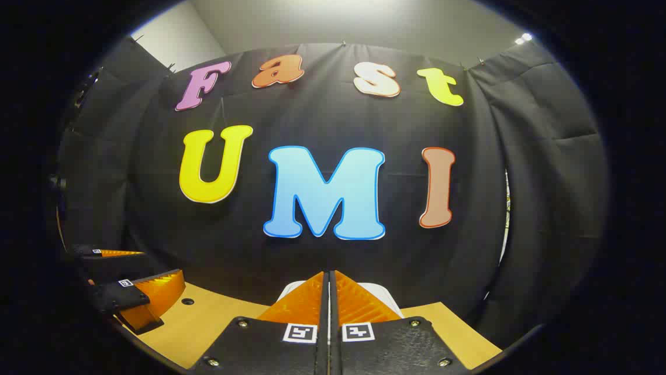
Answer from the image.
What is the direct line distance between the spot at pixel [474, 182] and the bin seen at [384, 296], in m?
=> 0.555 m
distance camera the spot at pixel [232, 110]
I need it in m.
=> 0.563 m
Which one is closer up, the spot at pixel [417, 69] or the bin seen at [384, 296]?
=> The bin seen at [384, 296]
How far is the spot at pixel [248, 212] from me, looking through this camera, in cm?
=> 51.5 cm
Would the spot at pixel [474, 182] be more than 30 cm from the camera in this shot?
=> Yes
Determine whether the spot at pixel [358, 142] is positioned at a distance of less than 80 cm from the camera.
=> Yes
